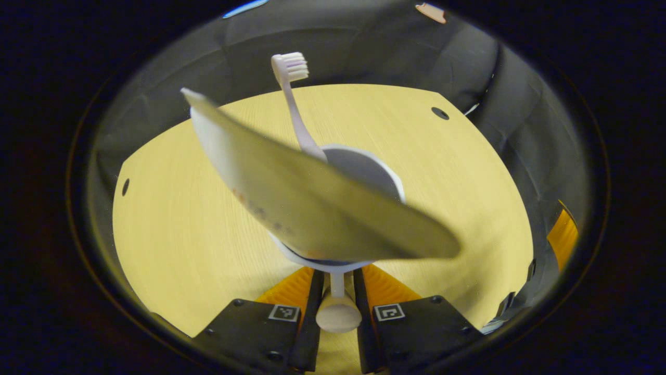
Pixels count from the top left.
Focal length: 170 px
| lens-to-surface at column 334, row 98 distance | 268 millimeters |
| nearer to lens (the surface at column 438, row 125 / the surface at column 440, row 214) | the surface at column 440, row 214 |
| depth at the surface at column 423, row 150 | 232 millimeters |
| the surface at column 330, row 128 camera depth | 235 millimeters |
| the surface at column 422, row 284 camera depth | 149 millimeters |
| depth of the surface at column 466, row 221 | 190 millimeters |
